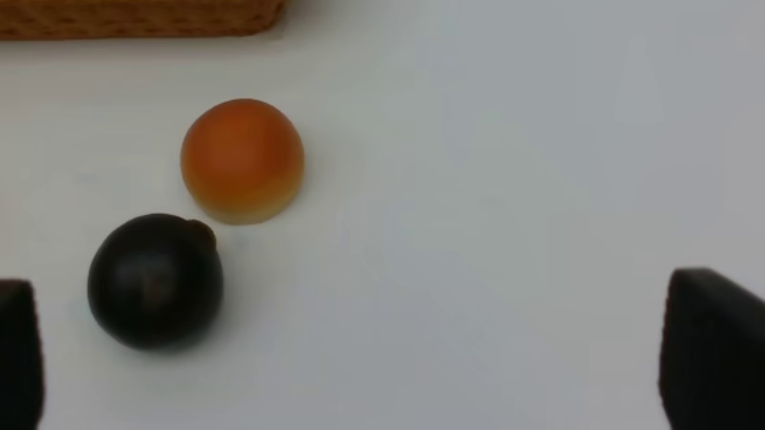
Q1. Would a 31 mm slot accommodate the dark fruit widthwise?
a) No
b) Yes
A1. a

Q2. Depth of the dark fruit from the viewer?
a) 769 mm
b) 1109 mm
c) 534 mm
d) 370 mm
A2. d

